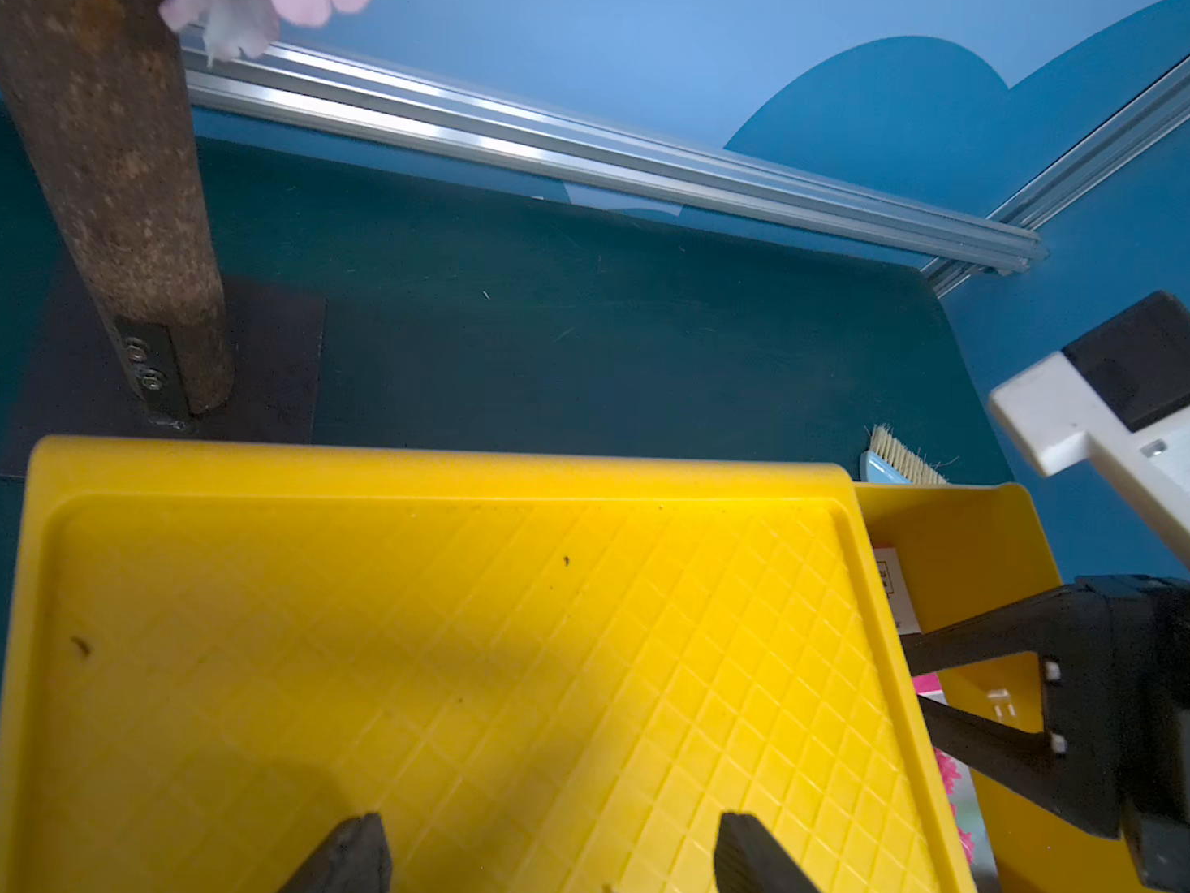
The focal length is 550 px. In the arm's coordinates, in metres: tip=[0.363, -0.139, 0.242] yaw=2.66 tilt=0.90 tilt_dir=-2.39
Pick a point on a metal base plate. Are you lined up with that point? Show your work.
Metal base plate: at (78, 399)
Going straight down, the gripper lands at: (516, 794)
Offset right in the picture ≈ -0.179 m
Offset up in the picture ≈ 0.164 m
Picture right, in the arm's axes = (cos(yaw), sin(yaw)) = (cos(2.66), sin(2.66)) = (-0.886, 0.463)
Picture up, in the arm's axes = (-sin(yaw), cos(yaw)) = (-0.463, -0.886)
Move = offset right × picture right + offset up × picture up = -0.179 × (-0.886, 0.463) + 0.164 × (-0.463, -0.886) = (0.083, -0.228) m
Goal = tip + move = (0.363, -0.139) + (0.083, -0.228) = (0.446, -0.367) m
Length of the move = √(0.083² + (-0.228)²) = 0.243 m
Lined up (within 0.02 m)? 0.243 ≥ 0.02, so no
